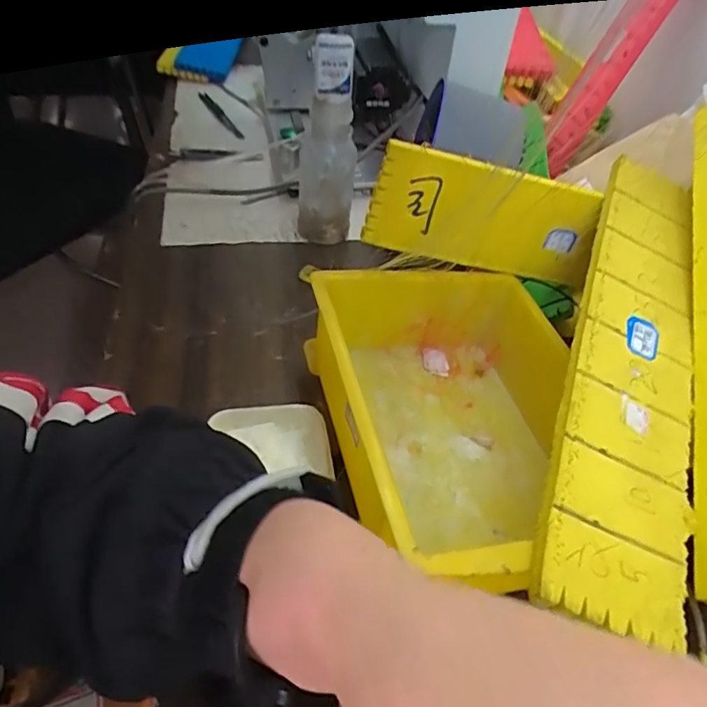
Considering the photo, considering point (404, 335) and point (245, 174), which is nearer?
point (404, 335)

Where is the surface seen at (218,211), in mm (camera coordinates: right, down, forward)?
(-158, -165, 650)

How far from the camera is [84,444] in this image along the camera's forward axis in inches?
10.22

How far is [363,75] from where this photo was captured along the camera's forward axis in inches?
27.58

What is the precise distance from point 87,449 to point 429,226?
0.993 feet

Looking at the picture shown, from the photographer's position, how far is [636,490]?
0.965 feet

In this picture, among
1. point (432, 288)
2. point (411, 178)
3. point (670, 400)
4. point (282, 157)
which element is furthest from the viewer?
point (282, 157)

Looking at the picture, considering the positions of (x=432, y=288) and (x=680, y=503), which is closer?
(x=680, y=503)

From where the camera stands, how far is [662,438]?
318 mm

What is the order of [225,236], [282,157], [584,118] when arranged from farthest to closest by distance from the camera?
[282,157] → [584,118] → [225,236]

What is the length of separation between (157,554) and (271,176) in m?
0.669

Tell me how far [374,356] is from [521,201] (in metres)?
0.171

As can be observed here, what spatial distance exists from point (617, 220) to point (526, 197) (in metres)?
0.070

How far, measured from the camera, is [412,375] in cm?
46.1

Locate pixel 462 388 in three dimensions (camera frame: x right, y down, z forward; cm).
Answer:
(9.0, 2.9, 46.0)

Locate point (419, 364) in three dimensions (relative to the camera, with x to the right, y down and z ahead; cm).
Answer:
(5.6, 0.9, 47.3)

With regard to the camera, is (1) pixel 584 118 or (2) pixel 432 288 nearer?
(2) pixel 432 288

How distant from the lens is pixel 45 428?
26.1 centimetres

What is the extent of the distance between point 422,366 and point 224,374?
6.60 inches

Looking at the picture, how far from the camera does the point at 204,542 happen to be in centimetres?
20.1

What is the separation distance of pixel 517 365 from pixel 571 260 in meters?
0.100

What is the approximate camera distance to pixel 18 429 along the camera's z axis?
0.240m

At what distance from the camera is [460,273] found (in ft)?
1.536
